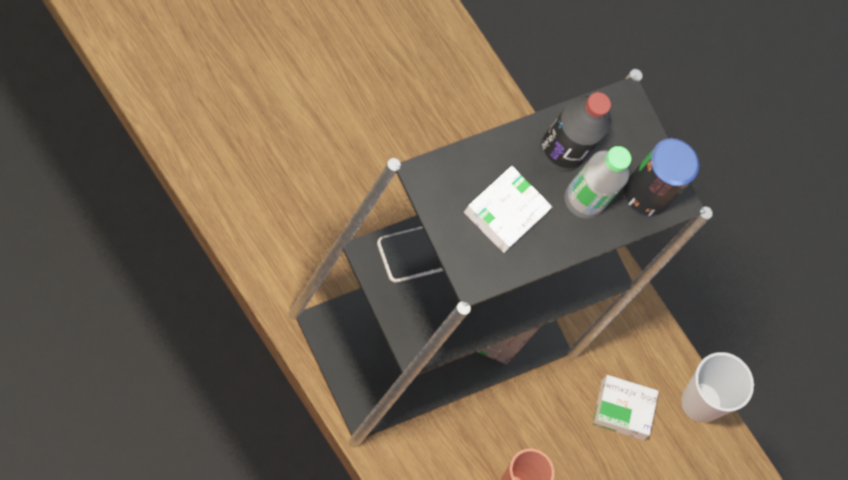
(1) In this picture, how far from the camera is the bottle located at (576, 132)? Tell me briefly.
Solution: The bottle located at (576, 132) lies at roughly 13.4 feet from the camera.
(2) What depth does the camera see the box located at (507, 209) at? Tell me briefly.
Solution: The box located at (507, 209) has a depth from the camera of 13.6 feet.
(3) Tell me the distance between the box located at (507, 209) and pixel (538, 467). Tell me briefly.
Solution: The Euclidean distance from the box located at (507, 209) to pixel (538, 467) measures 2.1 feet.
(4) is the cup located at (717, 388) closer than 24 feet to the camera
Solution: Yes.
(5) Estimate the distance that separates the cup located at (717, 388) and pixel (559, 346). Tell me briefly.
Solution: Measured in 3D, the distance from the cup located at (717, 388) to pixel (559, 346) is 0.8 feet.
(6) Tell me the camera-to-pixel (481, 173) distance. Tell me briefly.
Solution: The z-distance from the camera to pixel (481, 173) is 13.7 feet.
